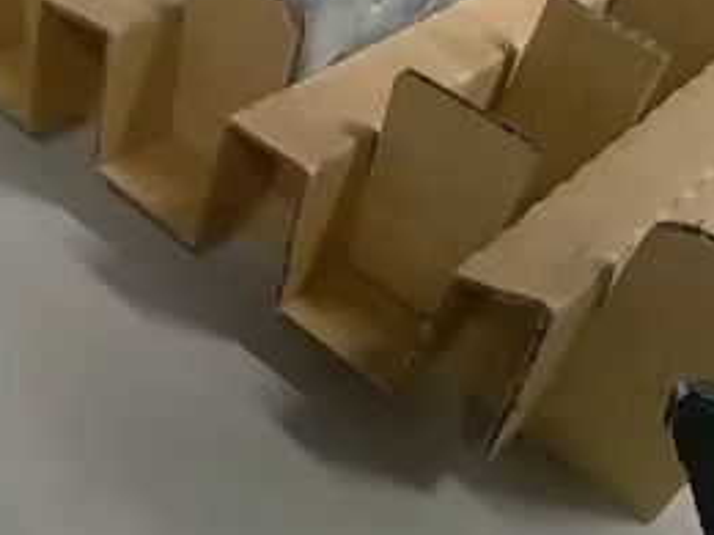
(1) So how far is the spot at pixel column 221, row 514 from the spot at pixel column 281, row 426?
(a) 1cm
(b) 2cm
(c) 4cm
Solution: (b) 2cm
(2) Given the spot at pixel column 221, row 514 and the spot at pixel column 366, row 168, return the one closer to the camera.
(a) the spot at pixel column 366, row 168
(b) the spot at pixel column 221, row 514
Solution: (b) the spot at pixel column 221, row 514
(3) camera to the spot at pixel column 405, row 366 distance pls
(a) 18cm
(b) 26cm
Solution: (a) 18cm
